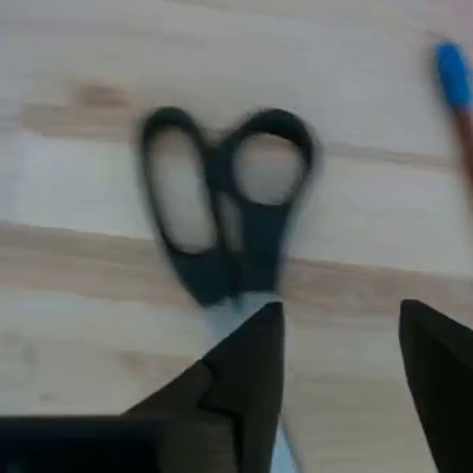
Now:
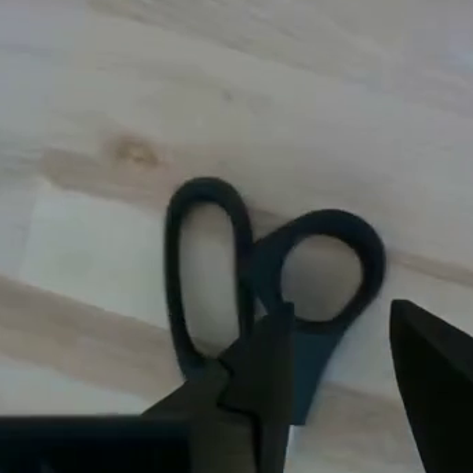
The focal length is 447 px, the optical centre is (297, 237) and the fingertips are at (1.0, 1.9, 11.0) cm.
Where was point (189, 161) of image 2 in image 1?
[145, 95]
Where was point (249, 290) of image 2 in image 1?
[213, 190]
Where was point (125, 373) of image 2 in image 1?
[125, 284]
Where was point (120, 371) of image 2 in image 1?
[119, 283]
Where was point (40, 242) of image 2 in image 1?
[31, 186]
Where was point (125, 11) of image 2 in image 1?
out of view
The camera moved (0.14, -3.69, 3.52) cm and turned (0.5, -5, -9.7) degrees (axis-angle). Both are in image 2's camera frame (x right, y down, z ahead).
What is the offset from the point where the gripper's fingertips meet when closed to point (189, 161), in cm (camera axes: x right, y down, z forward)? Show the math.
In image 1: (145, 95)
Lens distortion: small
Without the rotation = (145, 95) rotated by (-0.5, 5, 9.7) degrees = (212, 83)
Parallax in y = 83 - 161 = -78 px
Pixels from centre = 83 - 237 = -154 px
Depth = (focal length × move down - pixels from centre × move ahead) / parallax = (447 × (-3.69) - (-154) × 3.52) / (-78) = (-1649.43 - (-542.08)) / (-78) = -1107.35 / (-78) = 14.2 cm
Right of the camera = (x - centre x) × depth / focal length = (189 - 297) × 14.2 / 447 = -3.4 cm
Down from the camera = (y - centre y) × depth / focal length = (161 - 237) × 14.2 / 447 = -2.4 cm
From the fingertips = (right, down, depth) - fingertips = (-3.4, -2.4, 14.2) - (1.0, 1.9, 11.0) = (-4.4, -4.3, 3.2) cm
Would closing now pinch that exact spot? no
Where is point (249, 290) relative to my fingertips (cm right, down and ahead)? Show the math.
In image 1: (213, 190)
Lens distortion: small
Without the rotation = (213, 190) rotated by (-0.5, 5, 9.7) degrees = (261, 184)
Parallax in y = 184 - 290 = -106 px
Pixels from centre = 184 - 237 = -53 px
Depth = (focal length × move down - pixels from centre × move ahead) / parallax = (447 × (-3.69) - (-53) × 3.52) / (-106) = (-1649.43 - (-186.56)) / (-106) = -1462.87 / (-106) = 13.8 cm
Right of the camera = (x - centre x) × depth / focal length = (249 - 297) × 13.8 / 447 = -1.5 cm
Down from the camera = (y - centre y) × depth / focal length = (290 - 237) × 13.8 / 447 = 1.6 cm
From the fingertips = (right, down, depth) - fingertips = (-1.5, 1.6, 13.8) - (1.0, 1.9, 11.0) = (-2.5, -0.3, 2.8) cm
Would closing now pinch that exact spot? no
